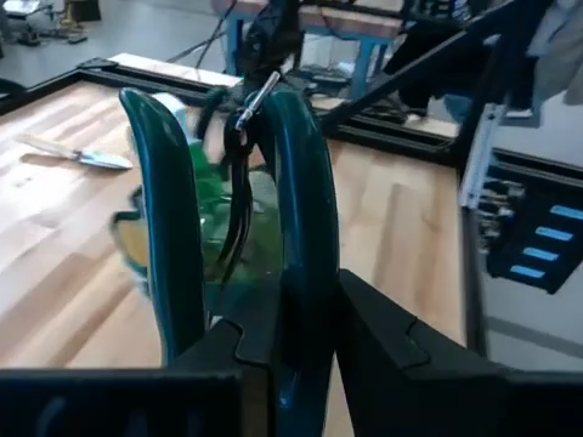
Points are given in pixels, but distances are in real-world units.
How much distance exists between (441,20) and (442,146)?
1125mm

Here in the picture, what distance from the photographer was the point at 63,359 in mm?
321

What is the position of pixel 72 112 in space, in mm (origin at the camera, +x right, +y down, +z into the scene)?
(-395, -191, 682)

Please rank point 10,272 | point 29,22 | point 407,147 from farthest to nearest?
point 29,22, point 407,147, point 10,272

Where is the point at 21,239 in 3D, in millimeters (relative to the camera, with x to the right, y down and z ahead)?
(-306, 24, 424)

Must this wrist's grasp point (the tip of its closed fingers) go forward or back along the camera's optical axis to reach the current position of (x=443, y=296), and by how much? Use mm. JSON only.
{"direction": "forward", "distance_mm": 320}

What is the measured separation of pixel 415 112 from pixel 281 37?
12.39 inches

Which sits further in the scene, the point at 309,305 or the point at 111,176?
the point at 111,176

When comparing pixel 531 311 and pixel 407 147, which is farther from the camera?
pixel 531 311

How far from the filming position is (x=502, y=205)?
26.18 inches

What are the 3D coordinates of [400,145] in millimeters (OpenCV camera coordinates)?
(177, -120, 658)

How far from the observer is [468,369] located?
58 millimetres

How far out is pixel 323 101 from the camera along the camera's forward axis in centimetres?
78.7

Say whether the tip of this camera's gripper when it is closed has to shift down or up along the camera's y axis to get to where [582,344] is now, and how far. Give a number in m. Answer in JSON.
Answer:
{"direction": "down", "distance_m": 0.438}

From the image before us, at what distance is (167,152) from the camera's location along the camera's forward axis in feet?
0.315

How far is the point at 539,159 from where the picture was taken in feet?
2.160

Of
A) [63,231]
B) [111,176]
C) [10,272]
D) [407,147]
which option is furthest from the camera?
[407,147]

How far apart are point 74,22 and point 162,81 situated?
4150 millimetres

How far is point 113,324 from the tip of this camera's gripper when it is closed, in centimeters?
30.9

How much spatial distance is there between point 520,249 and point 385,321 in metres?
0.713

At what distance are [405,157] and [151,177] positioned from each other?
0.615 meters

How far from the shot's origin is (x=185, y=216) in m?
0.099

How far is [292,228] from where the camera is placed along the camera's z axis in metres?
0.090

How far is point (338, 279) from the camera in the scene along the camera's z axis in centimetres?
9.3

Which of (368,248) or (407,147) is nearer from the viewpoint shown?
(368,248)

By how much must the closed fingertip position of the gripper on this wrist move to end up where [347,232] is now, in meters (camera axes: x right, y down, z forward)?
(0.066, -0.003, 0.384)

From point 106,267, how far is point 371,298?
15.42 inches
